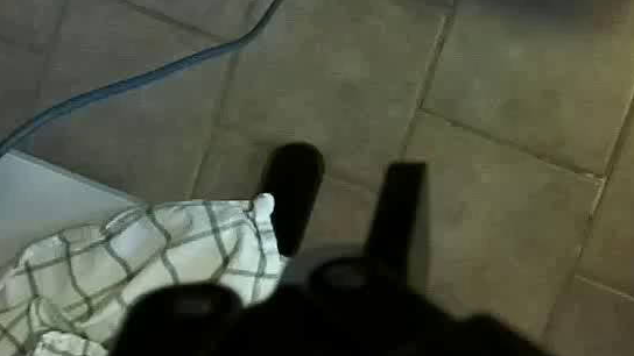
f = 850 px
Find the distance between the spot at (98, 113) and the camera. Round it.
~1.5 m.
Taking 3 m as the threshold, is the spot at (492, 280) beyond it from the camera?
No.
What depth would a depth sensor at the camera report for the spot at (101, 168)? Round it.
~1.5 m.
Give me the direct distance from the spot at (101, 168) to the spot at (199, 20). Round it.
~0.3 m.
Find the distance between the spot at (311, 31) and the camera. Round it.
~1.4 m.
